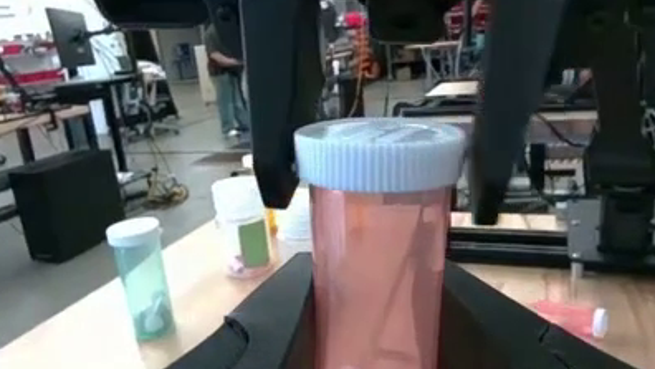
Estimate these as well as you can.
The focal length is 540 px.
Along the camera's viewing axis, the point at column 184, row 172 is 179.6 inches out.
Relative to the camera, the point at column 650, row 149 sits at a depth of 21.9 inches.
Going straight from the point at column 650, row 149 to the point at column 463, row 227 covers 10.0 inches.
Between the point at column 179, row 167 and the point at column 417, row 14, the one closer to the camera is the point at column 417, row 14.
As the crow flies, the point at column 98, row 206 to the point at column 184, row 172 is 50.8 inches.
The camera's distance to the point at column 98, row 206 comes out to 130.2 inches.
